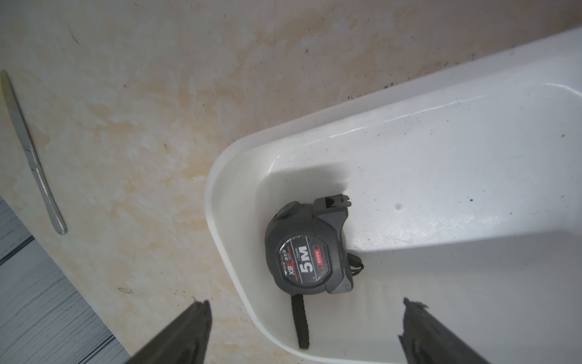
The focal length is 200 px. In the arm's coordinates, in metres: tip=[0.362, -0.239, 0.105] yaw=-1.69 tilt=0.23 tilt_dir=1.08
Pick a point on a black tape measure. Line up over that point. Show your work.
Black tape measure: pixel (310, 262)
Where the gripper would land: (313, 239)
Gap right in the picture ≈ -0.002 m
Gap up in the picture ≈ -0.016 m
Picture right, in the arm's axes = (cos(yaw), sin(yaw)) = (cos(-1.69), sin(-1.69)) = (-0.119, -0.993)
Picture up, in the arm's axes = (-sin(yaw), cos(yaw)) = (0.993, -0.119)
Move = gap right × picture right + gap up × picture up = -0.002 × (-0.119, -0.993) + (-0.016) × (0.993, -0.119) = (-0.016, 0.004) m
New position = tip + move = (0.362, -0.239) + (-0.016, 0.004) = (0.346, -0.235) m
Length of the move = √((-0.016)² + 0.004²) = 0.016 m
Lined up before moving (within 0.02 m)? 0.016 < 0.02, so yes
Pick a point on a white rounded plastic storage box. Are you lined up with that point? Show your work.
White rounded plastic storage box: pixel (451, 154)
Where the gripper would land: (313, 239)
Gap right in the picture ≈ 0.088 m
Gap up in the picture ≈ 0.054 m
Picture right, in the arm's axes = (cos(yaw), sin(yaw)) = (cos(-1.69), sin(-1.69)) = (-0.119, -0.993)
Picture up, in the arm's axes = (-sin(yaw), cos(yaw)) = (0.993, -0.119)
Move = gap right × picture right + gap up × picture up = 0.088 × (-0.119, -0.993) + 0.054 × (0.993, -0.119) = (0.043, -0.094) m
New position = tip + move = (0.362, -0.239) + (0.043, -0.094) = (0.405, -0.333) m
Length of the move = √(0.043² + (-0.094)²) = 0.103 m
Lined up (within 0.02 m)? 0.103 ≥ 0.02, so no
